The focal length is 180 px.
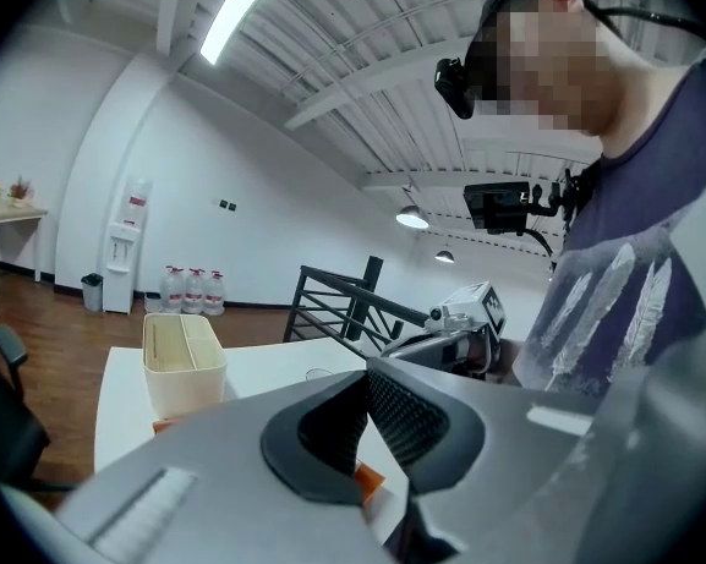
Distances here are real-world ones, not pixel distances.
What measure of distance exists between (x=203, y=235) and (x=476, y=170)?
401.1 centimetres

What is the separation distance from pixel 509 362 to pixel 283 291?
9.304ft

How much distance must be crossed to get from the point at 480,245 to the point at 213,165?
5210 millimetres

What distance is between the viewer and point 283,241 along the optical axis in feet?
8.404

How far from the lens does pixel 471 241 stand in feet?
13.046

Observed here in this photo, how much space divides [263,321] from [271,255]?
0.915 m

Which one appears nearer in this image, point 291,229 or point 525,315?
point 291,229

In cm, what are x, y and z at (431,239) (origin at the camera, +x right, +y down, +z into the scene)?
(204.3, -111.4, 452.4)

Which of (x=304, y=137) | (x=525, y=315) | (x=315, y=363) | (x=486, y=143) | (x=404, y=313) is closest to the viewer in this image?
(x=315, y=363)

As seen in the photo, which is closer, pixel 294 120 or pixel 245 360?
pixel 245 360

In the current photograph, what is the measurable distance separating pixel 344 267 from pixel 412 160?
7.633 ft

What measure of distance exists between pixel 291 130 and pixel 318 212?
52.71 inches

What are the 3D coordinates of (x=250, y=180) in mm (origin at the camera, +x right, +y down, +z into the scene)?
(-1321, -1287, 2008)

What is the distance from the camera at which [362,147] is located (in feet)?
8.942

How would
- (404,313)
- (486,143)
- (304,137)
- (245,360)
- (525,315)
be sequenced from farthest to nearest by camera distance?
(525,315), (304,137), (486,143), (404,313), (245,360)

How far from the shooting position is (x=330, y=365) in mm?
635

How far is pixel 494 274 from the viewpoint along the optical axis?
3.613 m

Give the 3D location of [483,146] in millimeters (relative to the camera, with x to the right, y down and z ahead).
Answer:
(1724, -1788, 1773)

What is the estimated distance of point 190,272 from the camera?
1638mm

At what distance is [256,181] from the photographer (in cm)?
206.8

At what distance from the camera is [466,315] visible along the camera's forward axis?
0.220m

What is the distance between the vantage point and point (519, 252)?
11.007 ft

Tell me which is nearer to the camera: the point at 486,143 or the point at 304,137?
the point at 486,143
